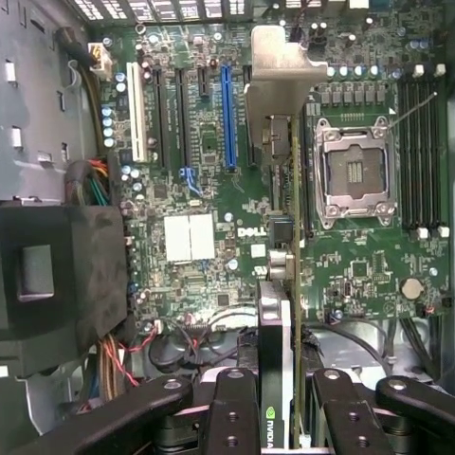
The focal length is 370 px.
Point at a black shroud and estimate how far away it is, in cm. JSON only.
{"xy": [42, 275], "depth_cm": 21.9}
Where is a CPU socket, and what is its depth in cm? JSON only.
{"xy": [354, 175], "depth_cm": 35.0}
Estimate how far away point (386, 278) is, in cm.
36.1
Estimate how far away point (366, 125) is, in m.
0.349
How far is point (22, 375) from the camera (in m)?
0.214
